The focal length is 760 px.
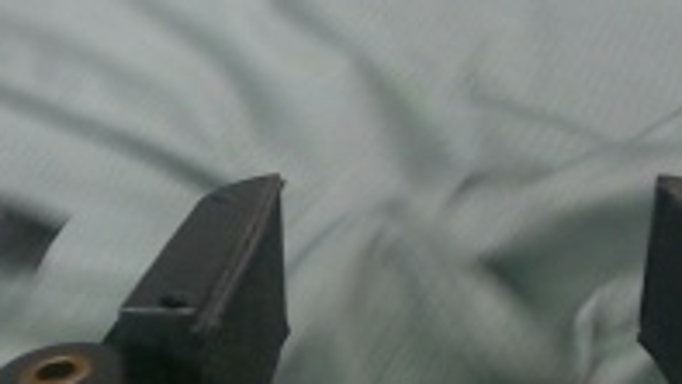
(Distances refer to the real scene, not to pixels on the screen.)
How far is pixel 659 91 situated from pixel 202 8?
137 mm

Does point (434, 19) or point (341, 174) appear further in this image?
point (434, 19)

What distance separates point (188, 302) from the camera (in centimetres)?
7.4

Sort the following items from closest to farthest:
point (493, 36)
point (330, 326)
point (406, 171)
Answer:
point (330, 326) → point (406, 171) → point (493, 36)

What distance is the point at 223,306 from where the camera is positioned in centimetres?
7.5

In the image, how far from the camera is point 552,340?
15.7 centimetres

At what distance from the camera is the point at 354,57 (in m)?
0.214

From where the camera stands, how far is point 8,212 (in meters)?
0.199

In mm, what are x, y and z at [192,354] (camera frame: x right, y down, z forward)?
(-14, 15, 72)

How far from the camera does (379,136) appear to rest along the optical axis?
196 mm

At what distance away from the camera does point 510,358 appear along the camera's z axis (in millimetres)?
157

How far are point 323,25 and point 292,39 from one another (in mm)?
10

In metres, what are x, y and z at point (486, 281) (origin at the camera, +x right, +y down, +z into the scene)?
(0.033, 0.020, 0.168)

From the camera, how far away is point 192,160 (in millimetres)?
201

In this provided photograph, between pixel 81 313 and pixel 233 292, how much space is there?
11.3 centimetres

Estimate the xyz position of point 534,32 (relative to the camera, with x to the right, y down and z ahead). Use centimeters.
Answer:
(5.5, -4.5, 20.9)

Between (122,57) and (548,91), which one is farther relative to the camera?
(122,57)

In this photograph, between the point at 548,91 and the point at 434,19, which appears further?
the point at 434,19

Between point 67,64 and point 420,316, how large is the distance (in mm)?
134

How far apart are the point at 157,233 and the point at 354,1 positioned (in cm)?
9.2

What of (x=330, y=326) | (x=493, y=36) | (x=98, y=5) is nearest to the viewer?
(x=330, y=326)

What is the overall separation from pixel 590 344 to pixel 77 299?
11.7 cm

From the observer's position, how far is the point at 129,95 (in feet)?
0.715
